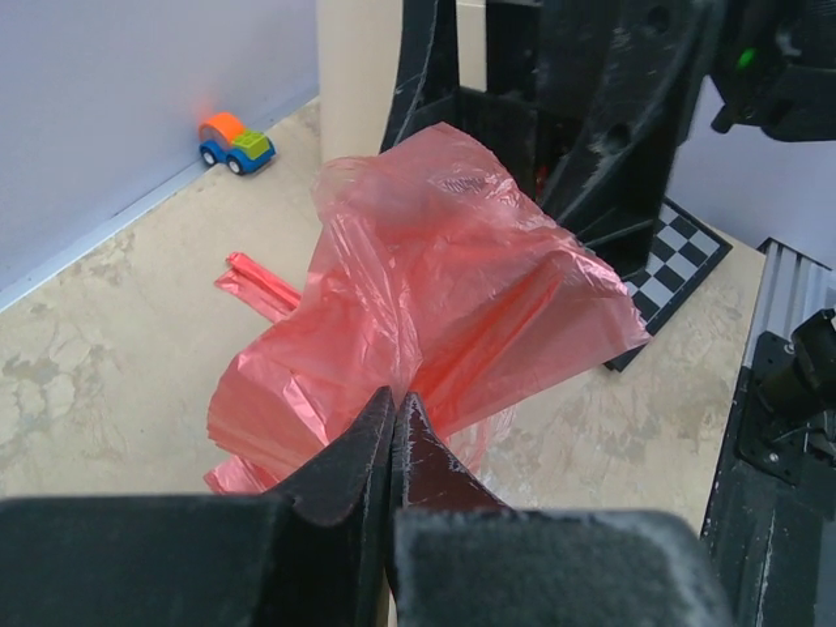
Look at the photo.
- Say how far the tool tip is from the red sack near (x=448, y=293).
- 3.5 centimeters
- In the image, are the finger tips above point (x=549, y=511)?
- yes
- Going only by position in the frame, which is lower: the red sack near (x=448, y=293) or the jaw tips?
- the jaw tips
